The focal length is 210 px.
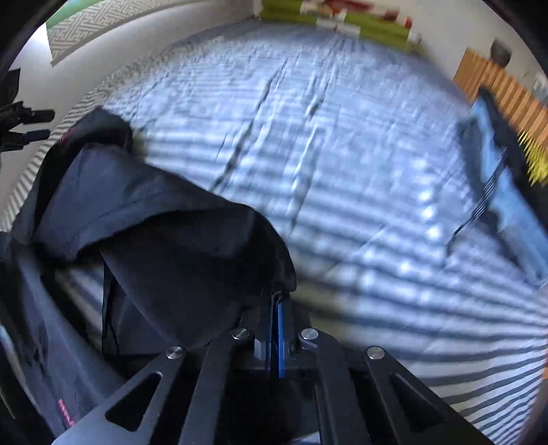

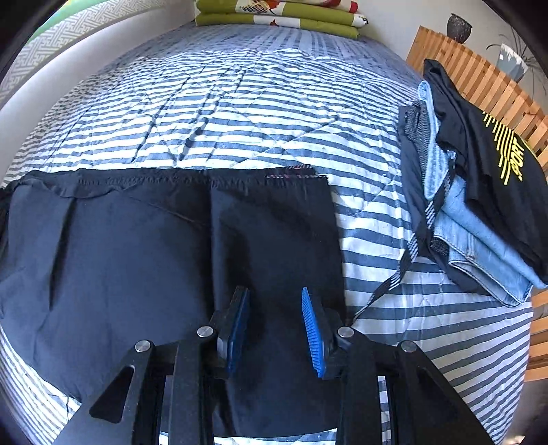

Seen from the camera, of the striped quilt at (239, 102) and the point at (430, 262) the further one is the striped quilt at (239, 102).
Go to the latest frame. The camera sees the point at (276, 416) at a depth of 10.5 centimeters.
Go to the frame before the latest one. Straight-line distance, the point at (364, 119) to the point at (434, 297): 22.0 centimeters.
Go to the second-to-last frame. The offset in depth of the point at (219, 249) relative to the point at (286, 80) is -13.7 centimeters.
